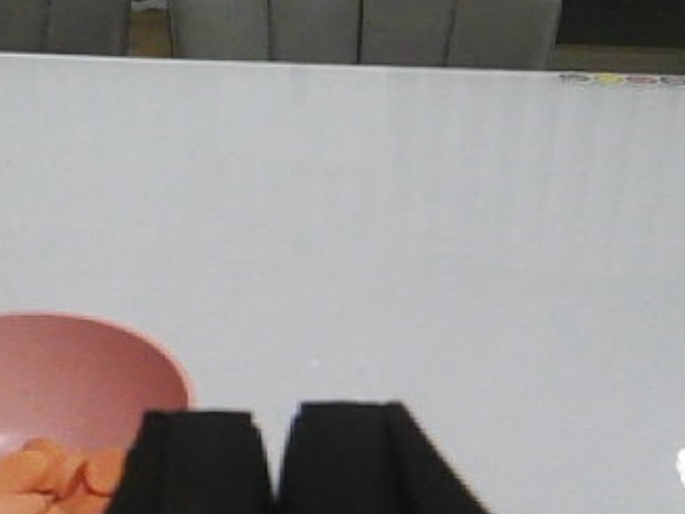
Input: Which is nearer to us in this shot, the surface at (x=278, y=19) or the surface at (x=395, y=166)?
Output: the surface at (x=395, y=166)
Input: Distance of the surface at (x=63, y=32) from the lens?
Output: roughly 1310 millimeters
Input: Looking at this photo, what's the depth of the surface at (x=211, y=47)?
Output: roughly 1245 millimeters
Input: The surface at (x=535, y=205) nearer to the lens than the surface at (x=182, y=471)? Reply YES or NO.
Output: NO
Input: Would the surface at (x=99, y=489) be more than 200 millimeters from the camera in this shot? Reply YES or NO.
Output: YES
